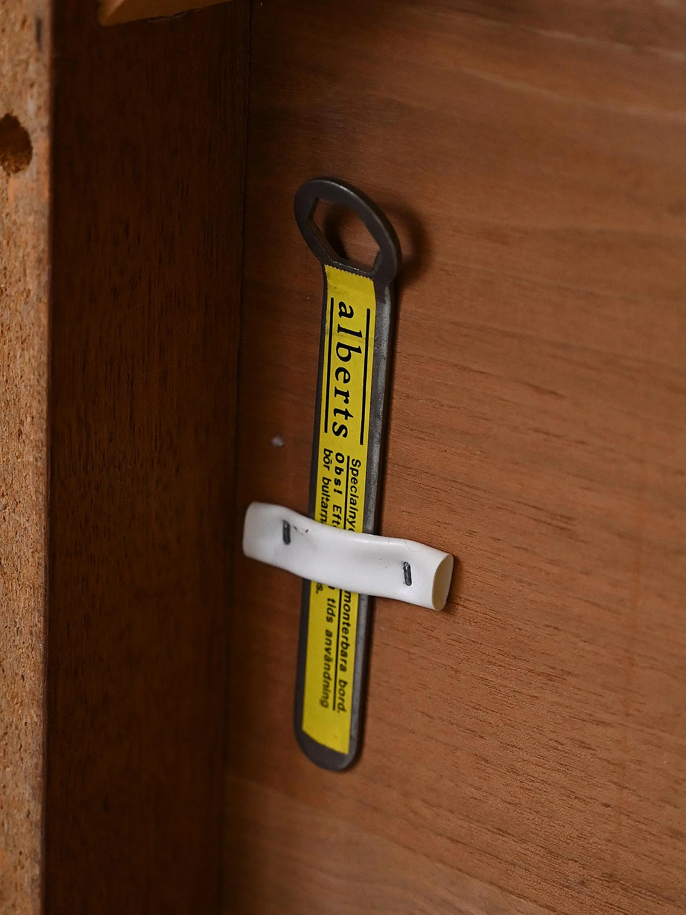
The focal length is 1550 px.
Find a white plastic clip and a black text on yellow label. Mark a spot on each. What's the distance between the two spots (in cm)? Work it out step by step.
White plastic clip: at (348, 557), depth ≈ 31.5 cm
Black text on yellow label: at (340, 500), depth ≈ 31.7 cm
Difference across the image ≈ 1.2 cm
Depth difference = 31.7 - 31.5 = 0.2 cm
Straight-line distance = √(difference across the image² + depth difference²) = √(1.2² + 0.2²) = 1.2 cm
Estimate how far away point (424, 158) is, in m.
0.293
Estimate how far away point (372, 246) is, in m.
0.301
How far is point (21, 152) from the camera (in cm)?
28.7
